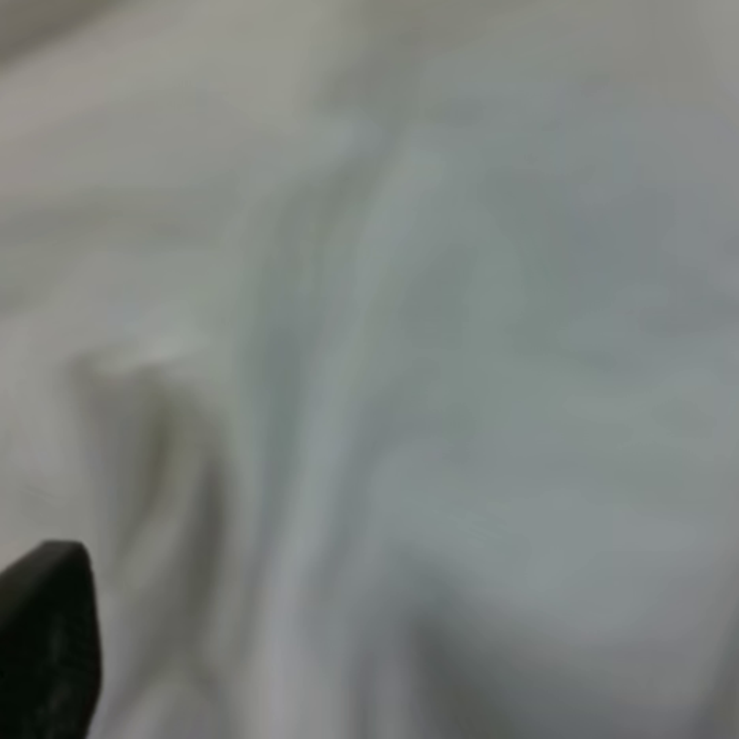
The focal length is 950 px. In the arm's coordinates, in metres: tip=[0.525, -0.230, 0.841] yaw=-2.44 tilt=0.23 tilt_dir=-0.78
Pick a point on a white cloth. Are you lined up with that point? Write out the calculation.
White cloth: at (439, 337)
Spot straight below the gripper: (436, 453)
Gap right in the picture ≈ 0.001 m
Gap up in the picture ≈ 0.024 m
Picture right, in the arm's axes = (cos(yaw), sin(yaw)) = (cos(-2.44), sin(-2.44)) = (-0.764, -0.645)
Picture up, in the arm's axes = (-sin(yaw), cos(yaw)) = (0.645, -0.764)
Move = gap right × picture right + gap up × picture up = 0.001 × (-0.764, -0.645) + 0.024 × (0.645, -0.764) = (0.015, -0.019) m
New position = tip + move = (0.525, -0.230) + (0.015, -0.019) = (0.540, -0.249) m
Length of the move = √(0.015² + (-0.019)²) = 0.024 m
Lined up (within 0.02 m)? 0.024 ≥ 0.02, so no
